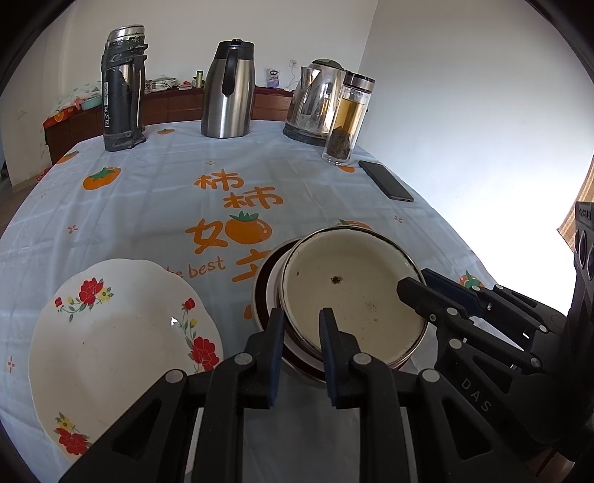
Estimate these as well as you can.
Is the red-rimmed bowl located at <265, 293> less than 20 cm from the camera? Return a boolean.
true
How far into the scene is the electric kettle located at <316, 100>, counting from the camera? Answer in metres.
The electric kettle located at <316, 100> is at a depth of 0.491 m.
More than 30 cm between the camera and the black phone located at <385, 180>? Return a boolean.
true
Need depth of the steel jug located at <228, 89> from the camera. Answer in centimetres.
In camera coordinates, the steel jug located at <228, 89> has a depth of 37.9 cm.
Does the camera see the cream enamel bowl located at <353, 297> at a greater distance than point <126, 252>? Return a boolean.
false
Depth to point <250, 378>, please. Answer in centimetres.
Point <250, 378> is at a depth of 7.2 cm.
